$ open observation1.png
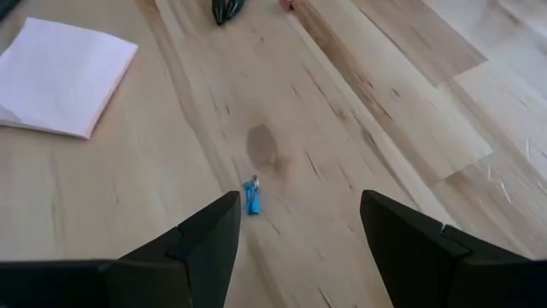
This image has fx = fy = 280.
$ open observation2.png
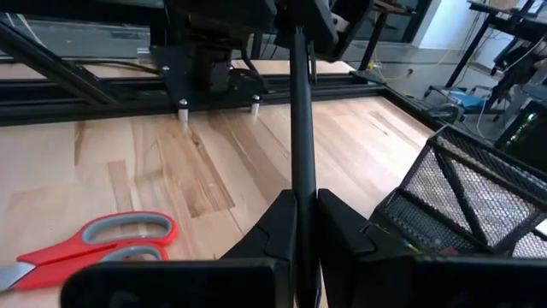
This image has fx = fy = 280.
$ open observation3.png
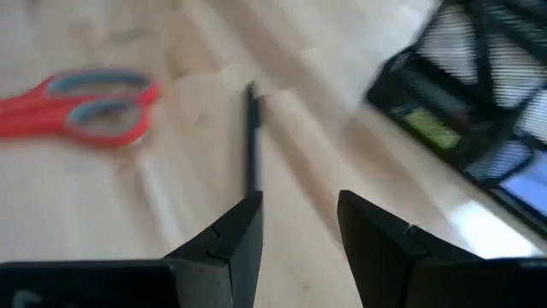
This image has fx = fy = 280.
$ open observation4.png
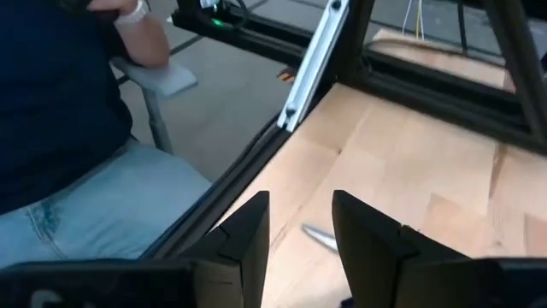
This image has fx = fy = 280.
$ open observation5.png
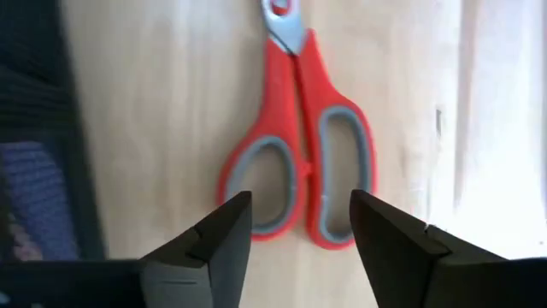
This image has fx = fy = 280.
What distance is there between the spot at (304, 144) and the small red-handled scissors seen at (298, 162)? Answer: 0.4 inches
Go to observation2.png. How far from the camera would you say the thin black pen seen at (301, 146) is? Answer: 4.3 inches
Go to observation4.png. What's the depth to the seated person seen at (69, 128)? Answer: 17.0 inches
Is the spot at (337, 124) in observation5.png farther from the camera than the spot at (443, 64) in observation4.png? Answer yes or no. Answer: no
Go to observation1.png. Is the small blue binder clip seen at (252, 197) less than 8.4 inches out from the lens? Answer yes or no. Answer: yes
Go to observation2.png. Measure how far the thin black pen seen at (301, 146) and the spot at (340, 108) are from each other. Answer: 16.1 inches
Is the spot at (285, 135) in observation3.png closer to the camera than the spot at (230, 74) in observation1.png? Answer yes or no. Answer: no
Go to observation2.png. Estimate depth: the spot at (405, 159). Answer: 16.0 inches
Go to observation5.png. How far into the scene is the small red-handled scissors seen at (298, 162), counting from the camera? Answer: 4.9 inches
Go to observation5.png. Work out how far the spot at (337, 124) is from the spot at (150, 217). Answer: 3.7 inches
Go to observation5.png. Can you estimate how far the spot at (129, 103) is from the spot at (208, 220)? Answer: 2.8 inches
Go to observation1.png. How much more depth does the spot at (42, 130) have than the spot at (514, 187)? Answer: 1.1 inches
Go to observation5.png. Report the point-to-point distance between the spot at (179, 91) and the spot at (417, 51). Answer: 4.9 inches
